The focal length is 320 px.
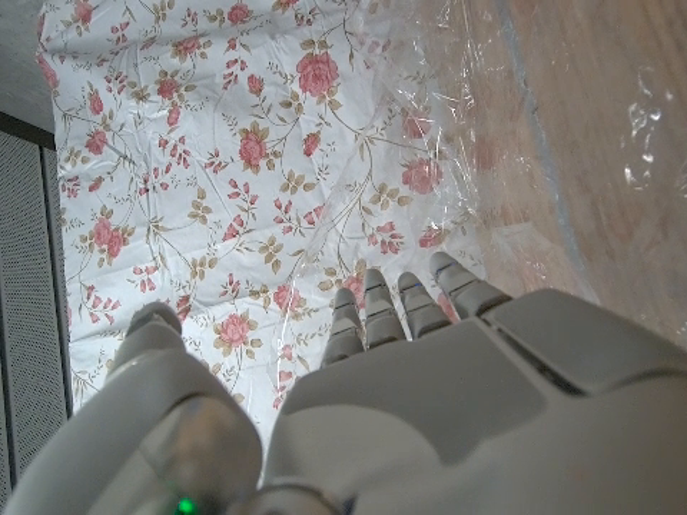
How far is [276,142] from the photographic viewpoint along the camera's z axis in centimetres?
62.3

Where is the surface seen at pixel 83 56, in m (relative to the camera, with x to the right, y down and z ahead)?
(-0.625, -0.443, 0.758)

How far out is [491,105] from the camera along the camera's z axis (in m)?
0.32

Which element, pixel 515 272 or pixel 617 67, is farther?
pixel 515 272

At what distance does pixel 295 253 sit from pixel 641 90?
491 millimetres

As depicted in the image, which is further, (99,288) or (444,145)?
(99,288)

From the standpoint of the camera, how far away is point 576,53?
19.0 centimetres

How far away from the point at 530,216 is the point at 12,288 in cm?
163.8

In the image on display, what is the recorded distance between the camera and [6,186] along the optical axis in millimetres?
1215

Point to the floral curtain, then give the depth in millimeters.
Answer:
(241, 170), 628 millimeters

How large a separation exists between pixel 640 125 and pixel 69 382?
5.648 ft

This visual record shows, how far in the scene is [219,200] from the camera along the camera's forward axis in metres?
0.63

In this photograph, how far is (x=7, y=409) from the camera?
1034 mm

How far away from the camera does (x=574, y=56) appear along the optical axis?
7.55 inches

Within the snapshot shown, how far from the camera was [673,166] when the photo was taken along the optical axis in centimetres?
14.5

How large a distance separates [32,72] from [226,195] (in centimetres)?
115.1

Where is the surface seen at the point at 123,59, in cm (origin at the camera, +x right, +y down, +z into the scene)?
(-49.9, -41.3, 71.8)

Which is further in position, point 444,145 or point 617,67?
point 444,145
